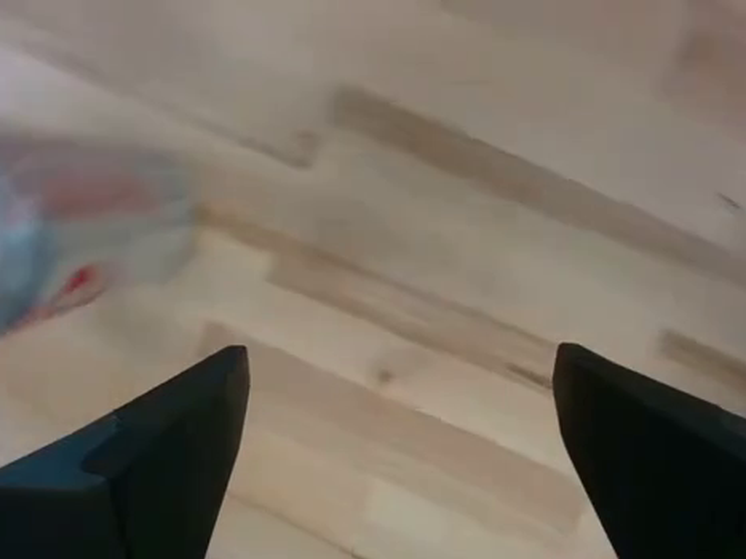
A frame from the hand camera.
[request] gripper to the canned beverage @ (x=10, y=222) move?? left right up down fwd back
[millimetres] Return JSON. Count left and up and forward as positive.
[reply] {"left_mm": 107, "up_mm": 22, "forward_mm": 42}
